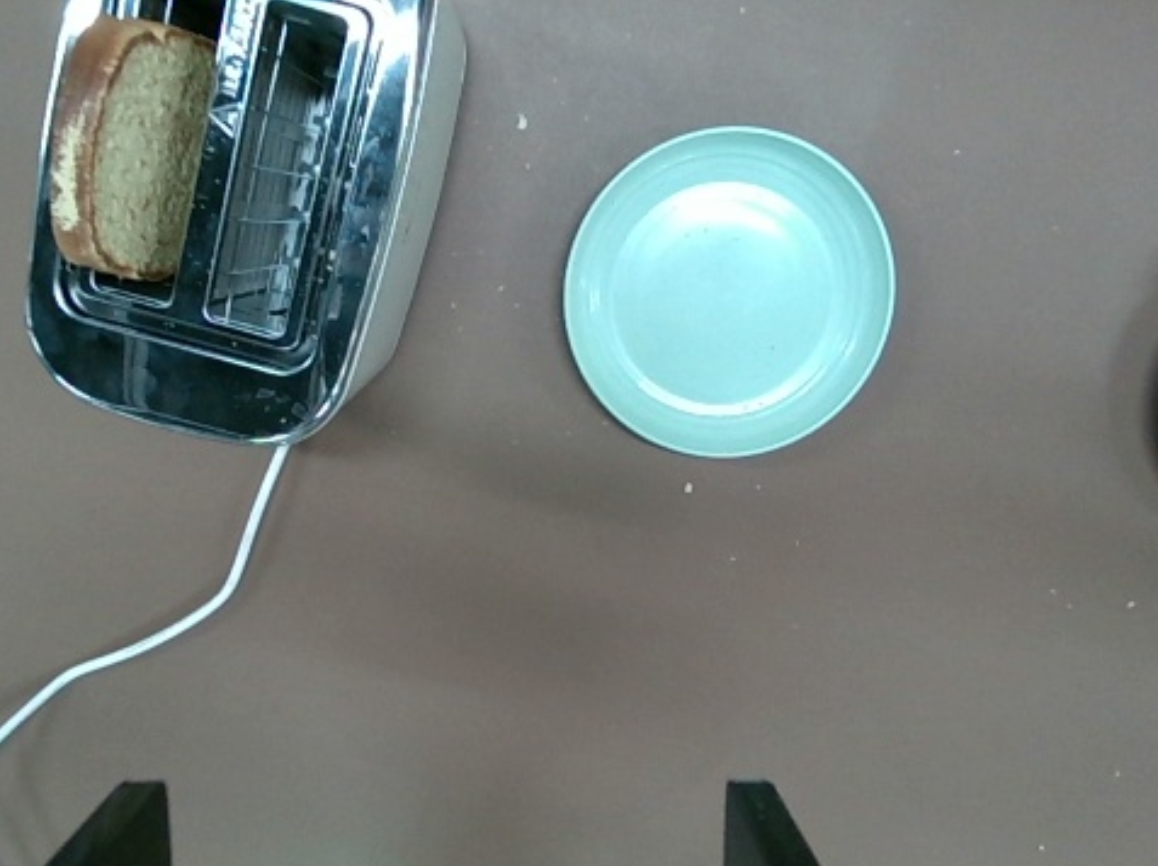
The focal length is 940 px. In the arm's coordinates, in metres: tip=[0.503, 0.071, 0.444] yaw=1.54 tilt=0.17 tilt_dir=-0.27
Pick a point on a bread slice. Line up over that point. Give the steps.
Bread slice: at (127, 129)
Spot straight below the gripper: (522, 363)
Error right in the image ≈ -0.150 m
Error up in the image ≈ 0.131 m
Image right, in the arm's axes = (cos(yaw), sin(yaw)) = (cos(1.54), sin(1.54)) = (0.031, 1.000)
Image up, in the arm's axes = (-sin(yaw), cos(yaw)) = (-1.000, 0.031)
Move = error right * image right + error up * image up = -0.150 * (0.031, 1.000) + 0.131 * (-1.000, 0.031) = (-0.136, -0.146) m
New position = tip + move = (0.503, 0.071) + (-0.136, -0.146) = (0.367, -0.075) m
Length of the move = sqrt((-0.136)^2 + (-0.146)^2) = 0.200 m
Already lined up (within 0.02 m)? 0.200 >= 0.02, so no
